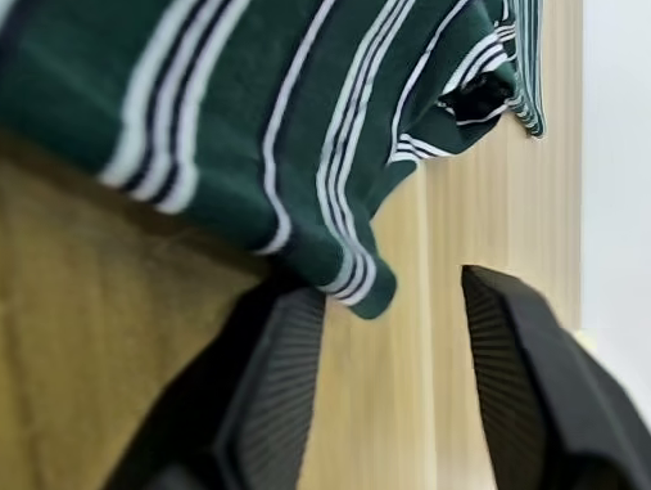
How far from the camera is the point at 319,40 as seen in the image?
0.10m

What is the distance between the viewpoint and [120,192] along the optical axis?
79 millimetres

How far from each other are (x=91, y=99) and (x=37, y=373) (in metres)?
0.05

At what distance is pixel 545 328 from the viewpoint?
0.07m

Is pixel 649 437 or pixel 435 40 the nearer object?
pixel 649 437

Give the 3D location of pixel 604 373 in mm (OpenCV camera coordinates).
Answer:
(45, 21, 60)

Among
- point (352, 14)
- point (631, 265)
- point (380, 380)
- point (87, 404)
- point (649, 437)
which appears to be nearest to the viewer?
point (649, 437)

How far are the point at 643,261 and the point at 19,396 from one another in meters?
0.71

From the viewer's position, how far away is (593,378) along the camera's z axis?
5.8cm

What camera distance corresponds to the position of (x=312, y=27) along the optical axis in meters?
0.09

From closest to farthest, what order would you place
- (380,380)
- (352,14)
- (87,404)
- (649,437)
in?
(649,437) → (87,404) → (352,14) → (380,380)

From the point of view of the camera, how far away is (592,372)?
0.193 ft

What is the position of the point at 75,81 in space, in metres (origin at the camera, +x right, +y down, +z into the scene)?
(-0.039, -0.026, 0.065)

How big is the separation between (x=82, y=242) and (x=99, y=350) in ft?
0.07

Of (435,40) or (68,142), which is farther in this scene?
(435,40)

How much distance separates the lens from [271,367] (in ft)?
0.22

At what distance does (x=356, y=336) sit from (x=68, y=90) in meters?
0.10

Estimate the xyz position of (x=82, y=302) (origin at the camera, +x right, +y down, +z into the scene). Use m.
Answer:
(-0.044, 0.011, 0.075)

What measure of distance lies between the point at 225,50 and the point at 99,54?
0.079 feet

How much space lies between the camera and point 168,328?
0.282 ft

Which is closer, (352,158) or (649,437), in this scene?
(649,437)

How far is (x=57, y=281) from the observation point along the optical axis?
7.2 cm

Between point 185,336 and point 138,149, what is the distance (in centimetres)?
4.0
